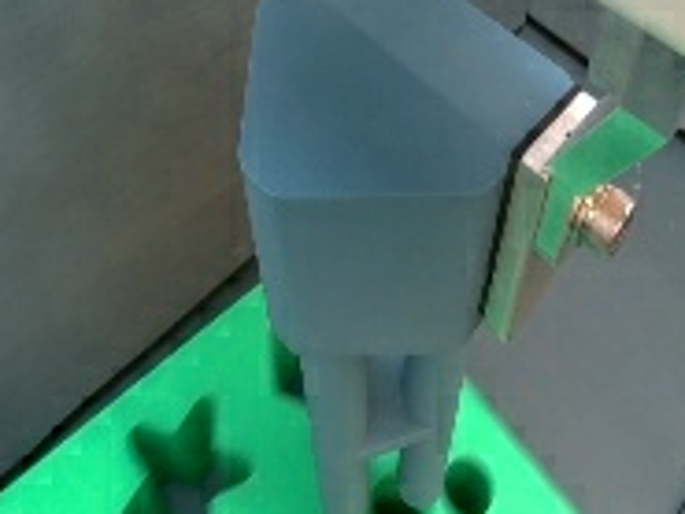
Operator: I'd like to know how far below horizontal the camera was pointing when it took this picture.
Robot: 48°
